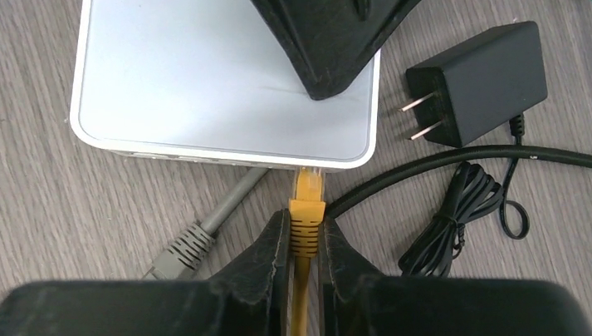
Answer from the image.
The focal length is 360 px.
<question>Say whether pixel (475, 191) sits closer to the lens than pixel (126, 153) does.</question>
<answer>No</answer>
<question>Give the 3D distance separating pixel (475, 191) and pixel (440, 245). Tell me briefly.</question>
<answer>2.9 centimetres or so.</answer>
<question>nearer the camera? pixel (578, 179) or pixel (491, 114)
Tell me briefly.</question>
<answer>Pixel (491, 114), I think.</answer>
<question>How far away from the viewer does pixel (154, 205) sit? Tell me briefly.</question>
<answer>Pixel (154, 205) sits about 14.5 centimetres away.</answer>
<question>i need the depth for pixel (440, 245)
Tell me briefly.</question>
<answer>About 15.0 centimetres from the camera.</answer>
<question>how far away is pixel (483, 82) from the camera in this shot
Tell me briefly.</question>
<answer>That's 14.1 centimetres.</answer>
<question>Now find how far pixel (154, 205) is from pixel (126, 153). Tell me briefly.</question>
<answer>Estimated: 2.4 centimetres.</answer>
